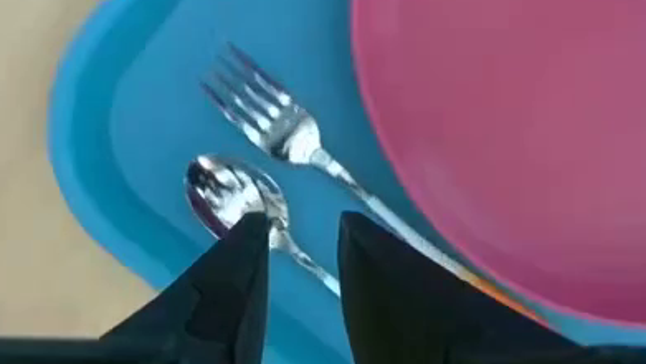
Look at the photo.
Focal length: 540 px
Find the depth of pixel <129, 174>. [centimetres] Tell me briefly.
Measured from the camera, pixel <129, 174> is 22 centimetres away.
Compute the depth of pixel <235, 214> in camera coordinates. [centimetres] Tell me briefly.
Looking through the camera, pixel <235, 214> is about 22 centimetres away.
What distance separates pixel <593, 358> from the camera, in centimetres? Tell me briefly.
From the viewpoint of this photo, pixel <593, 358> is 4 centimetres away.
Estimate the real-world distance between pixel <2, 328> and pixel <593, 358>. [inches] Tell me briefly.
Measured point to point, pixel <2, 328> and pixel <593, 358> are 10 inches apart.
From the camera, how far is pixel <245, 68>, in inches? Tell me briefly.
Pixel <245, 68> has a depth from the camera of 9 inches.
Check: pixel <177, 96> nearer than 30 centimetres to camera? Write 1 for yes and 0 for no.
1
